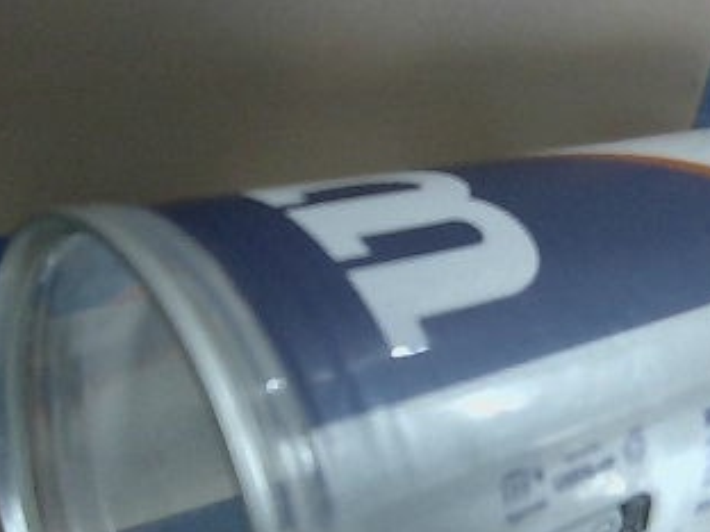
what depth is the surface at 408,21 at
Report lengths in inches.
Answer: 7.1
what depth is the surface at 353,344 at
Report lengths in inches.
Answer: 4.5
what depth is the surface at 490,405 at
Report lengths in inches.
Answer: 4.7
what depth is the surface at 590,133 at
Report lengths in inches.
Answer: 8.8
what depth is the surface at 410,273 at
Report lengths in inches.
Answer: 4.9
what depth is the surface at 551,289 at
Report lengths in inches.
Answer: 5.2
